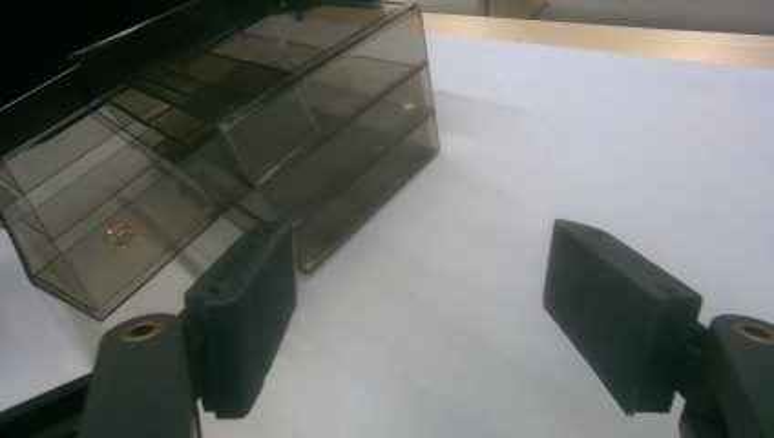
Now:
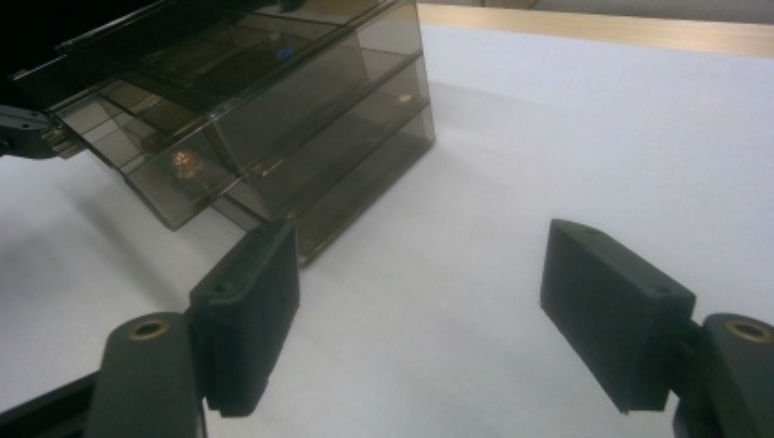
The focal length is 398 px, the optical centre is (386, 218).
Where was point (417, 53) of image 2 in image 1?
[422, 63]
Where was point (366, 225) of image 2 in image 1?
[370, 231]
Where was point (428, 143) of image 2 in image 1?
[432, 151]
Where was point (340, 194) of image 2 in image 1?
[346, 201]
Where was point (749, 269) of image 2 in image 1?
[751, 278]
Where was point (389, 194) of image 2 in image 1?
[394, 201]
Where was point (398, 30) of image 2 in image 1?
[404, 40]
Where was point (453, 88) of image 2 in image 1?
[458, 97]
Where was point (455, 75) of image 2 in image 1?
[459, 84]
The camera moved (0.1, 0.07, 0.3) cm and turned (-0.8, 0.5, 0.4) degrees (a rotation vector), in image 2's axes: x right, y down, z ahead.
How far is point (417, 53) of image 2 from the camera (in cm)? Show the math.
Same point in image 1: (422, 63)
Lens distortion: small
Corrected for the turn = (422, 63) rotated by (0.8, -0.5, -0.4) degrees = (418, 56)
Parallax in y = 56 - 53 = 3 px, too small to triangulate
Depth by eye ≈ 23.3 cm
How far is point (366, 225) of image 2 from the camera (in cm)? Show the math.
Same point in image 1: (370, 231)
Lens distortion: small
Corrected for the turn = (370, 231) rotated by (0.8, -0.5, -0.4) degrees = (367, 226)
Parallax in x = 367 - 366 = 1 px, too small to triangulate
Depth by eye ≈ 24.6 cm
